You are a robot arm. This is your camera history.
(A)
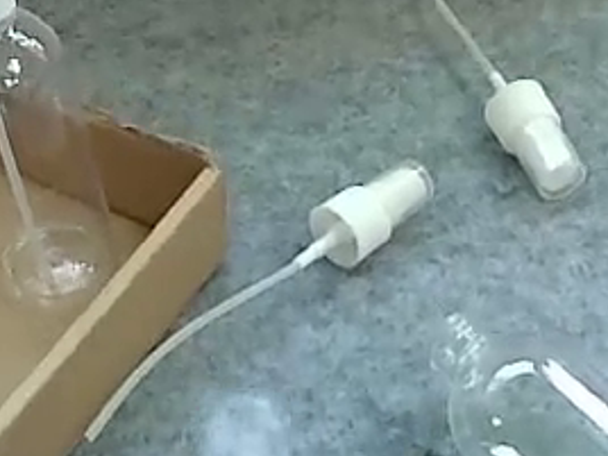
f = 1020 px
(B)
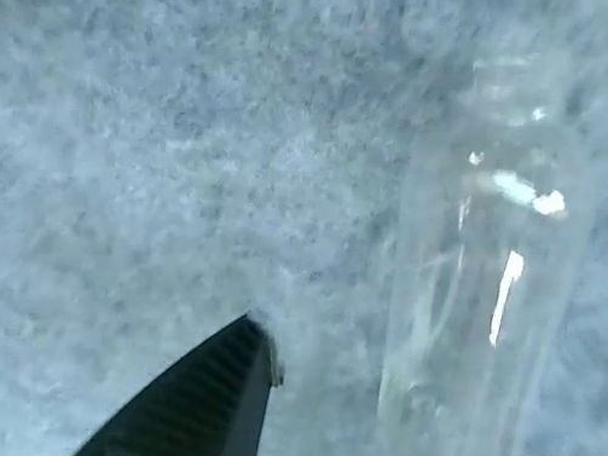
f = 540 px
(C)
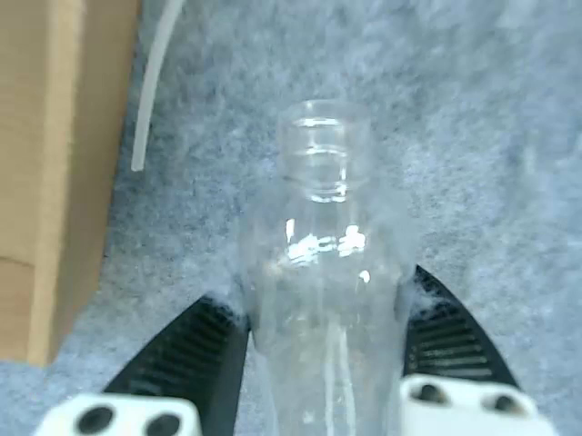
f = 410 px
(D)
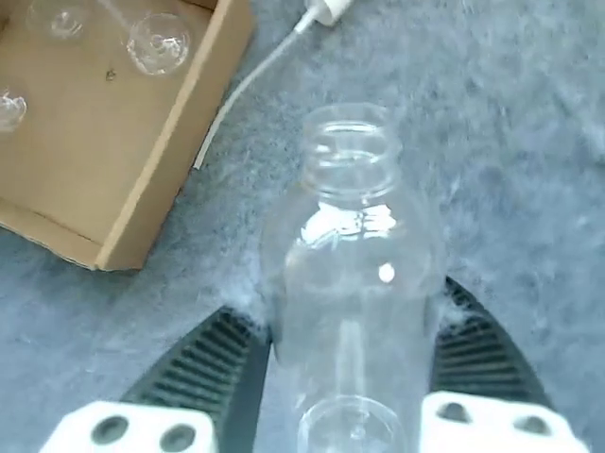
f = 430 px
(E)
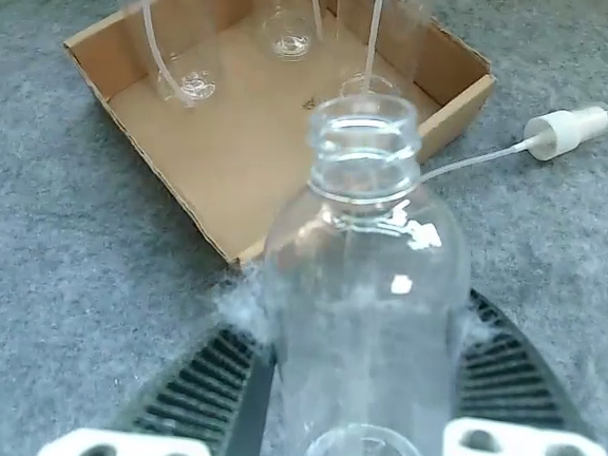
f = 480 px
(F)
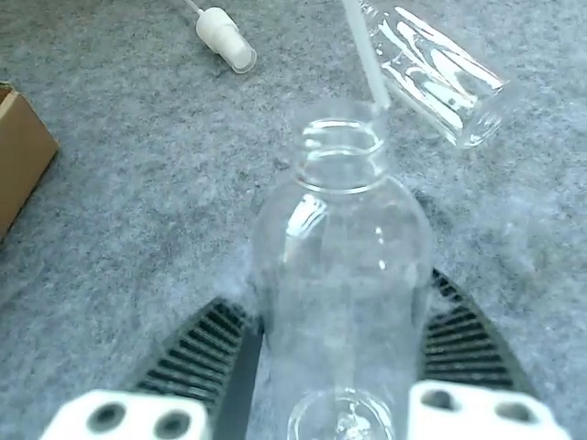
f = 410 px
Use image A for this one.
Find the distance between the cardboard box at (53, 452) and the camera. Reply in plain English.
The cardboard box at (53, 452) appears at a camera distance of 269 millimetres.

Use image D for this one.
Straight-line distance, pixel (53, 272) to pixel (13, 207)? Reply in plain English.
Going straight from pixel (53, 272) to pixel (13, 207) covers 41 millimetres.

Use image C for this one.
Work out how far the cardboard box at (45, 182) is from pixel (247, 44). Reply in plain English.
The Euclidean distance from the cardboard box at (45, 182) to pixel (247, 44) measures 62 millimetres.

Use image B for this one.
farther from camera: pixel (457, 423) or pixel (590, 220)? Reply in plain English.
Between pixel (590, 220) and pixel (457, 423), the one that lies farther from the camera is pixel (457, 423).

